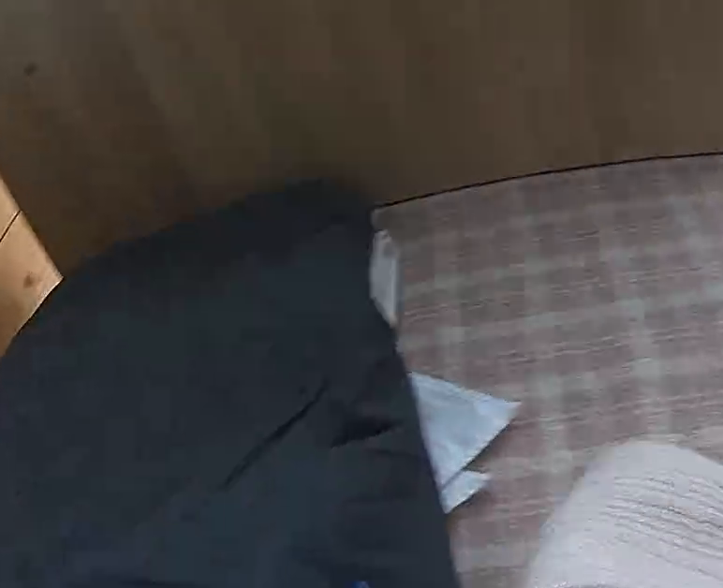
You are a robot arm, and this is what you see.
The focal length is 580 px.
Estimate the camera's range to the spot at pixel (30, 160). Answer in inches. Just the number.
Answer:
15.6
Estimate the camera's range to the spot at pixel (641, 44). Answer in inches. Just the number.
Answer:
11.6
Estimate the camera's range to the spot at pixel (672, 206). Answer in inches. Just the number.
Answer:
11.9
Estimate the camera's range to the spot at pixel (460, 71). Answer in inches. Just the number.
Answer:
13.0
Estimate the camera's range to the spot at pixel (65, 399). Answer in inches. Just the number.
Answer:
11.1
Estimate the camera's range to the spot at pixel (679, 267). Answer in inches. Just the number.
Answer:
10.6
